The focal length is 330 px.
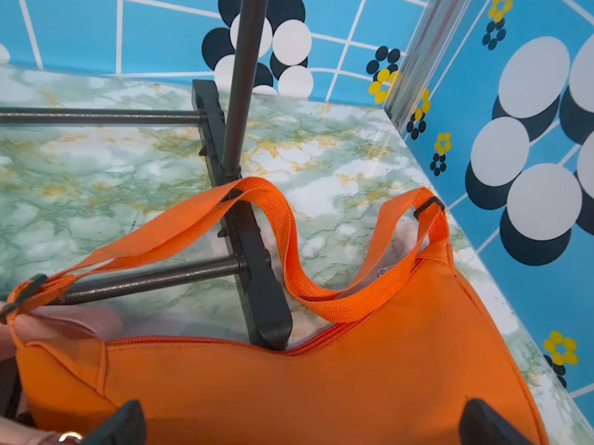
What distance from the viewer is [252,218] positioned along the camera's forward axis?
0.949ft

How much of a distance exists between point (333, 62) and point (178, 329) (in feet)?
1.41

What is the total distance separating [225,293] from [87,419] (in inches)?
4.92

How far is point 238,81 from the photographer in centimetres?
25.0

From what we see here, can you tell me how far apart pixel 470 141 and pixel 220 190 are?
0.37 meters

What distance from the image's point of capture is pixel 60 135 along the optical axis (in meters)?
0.32

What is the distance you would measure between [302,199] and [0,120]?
29.3 centimetres

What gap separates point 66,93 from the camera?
361mm

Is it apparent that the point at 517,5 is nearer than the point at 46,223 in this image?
No

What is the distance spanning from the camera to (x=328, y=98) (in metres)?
0.54

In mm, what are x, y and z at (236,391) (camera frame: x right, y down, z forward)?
(-33, 87, 177)

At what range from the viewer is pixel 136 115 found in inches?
13.82

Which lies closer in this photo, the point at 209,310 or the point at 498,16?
the point at 209,310

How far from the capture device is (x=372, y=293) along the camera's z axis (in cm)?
26.1

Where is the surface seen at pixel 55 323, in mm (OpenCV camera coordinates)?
(-130, 51, 174)

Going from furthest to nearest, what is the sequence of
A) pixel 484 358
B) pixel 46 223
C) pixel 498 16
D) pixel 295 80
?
pixel 295 80
pixel 498 16
pixel 46 223
pixel 484 358

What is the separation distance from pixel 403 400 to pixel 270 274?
0.12m

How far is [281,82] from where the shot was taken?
0.50m

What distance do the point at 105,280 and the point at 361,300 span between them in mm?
190

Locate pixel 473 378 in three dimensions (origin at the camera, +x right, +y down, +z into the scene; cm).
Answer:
(12.0, 9.9, 21.9)

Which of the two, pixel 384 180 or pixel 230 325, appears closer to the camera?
pixel 230 325

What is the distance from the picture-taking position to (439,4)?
1.553 ft

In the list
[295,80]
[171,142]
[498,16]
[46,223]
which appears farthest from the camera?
[295,80]
